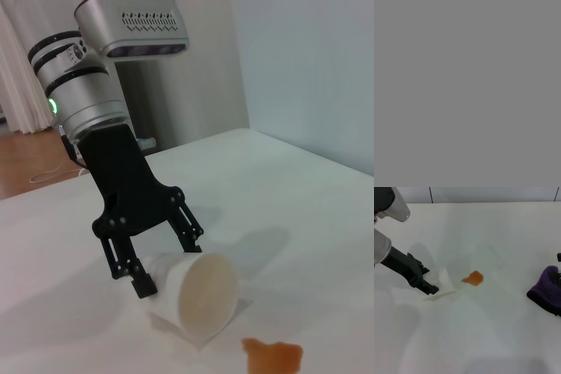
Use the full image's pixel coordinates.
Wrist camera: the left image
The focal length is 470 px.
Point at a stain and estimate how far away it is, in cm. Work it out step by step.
Pixel: (272, 356)
Endpoints: (247, 355), (301, 355)
Span in the image = 301 - 247 = 54 px
True span ≈ 4.5 cm
Distance = focal length × true span / span in the image = 470 × 4.5 / 54 = 39.2 cm
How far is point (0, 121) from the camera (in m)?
3.663
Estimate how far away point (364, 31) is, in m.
0.613
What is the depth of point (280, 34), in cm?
77.7
